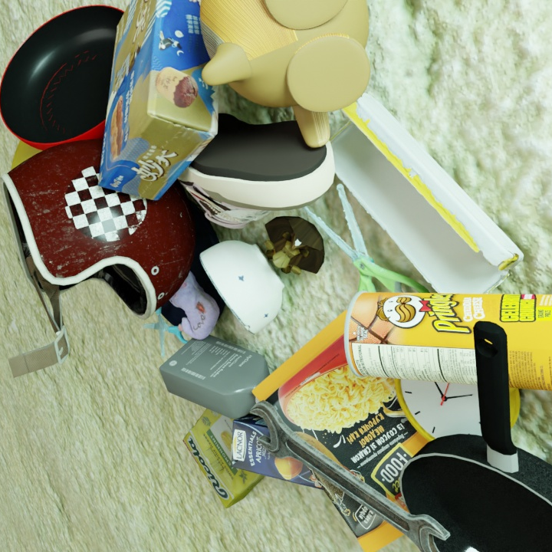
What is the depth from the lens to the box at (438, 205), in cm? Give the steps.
Opposite edges: (344, 112), (503, 279)
Real span parallel to the image plane: about 19.9 cm
Apparent span = sqrt((503 - 344)^2 + (279 - 112)^2) = 231 px
Focal length: about 700 px
Depth = focal length * real span / apparent span = 700 * 19.9 / 231 = 60.3 cm
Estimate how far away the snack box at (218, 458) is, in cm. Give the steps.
Opposite edges: (199, 417), (246, 494)
Real span parallel to the image plane: about 12.3 cm
Apparent span = sqrt((246 - 199)^2 + (494 - 417)^2) = 90 px
Depth = focal length * real span / apparent span = 700 * 12.3 / 90 = 95.7 cm
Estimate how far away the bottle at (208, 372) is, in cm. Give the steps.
Opposite edges: (164, 362), (255, 402)
Real span parallel to the image plane: about 12.6 cm
Apparent span = sqrt((255 - 164)^2 + (402 - 362)^2) = 99 px
Depth = focal length * real span / apparent span = 700 * 12.6 / 99 = 89.1 cm
